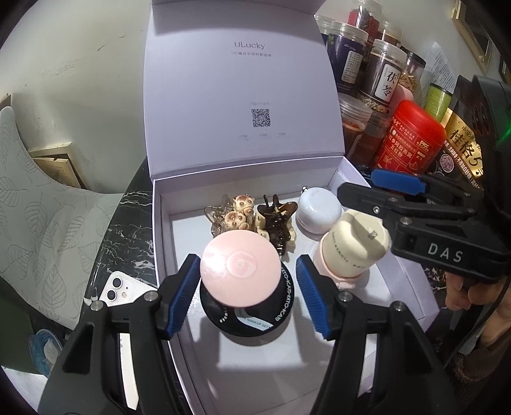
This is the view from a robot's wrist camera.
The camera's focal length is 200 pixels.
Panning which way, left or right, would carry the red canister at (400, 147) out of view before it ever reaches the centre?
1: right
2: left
2
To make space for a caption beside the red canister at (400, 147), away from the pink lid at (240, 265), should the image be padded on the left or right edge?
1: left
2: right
2
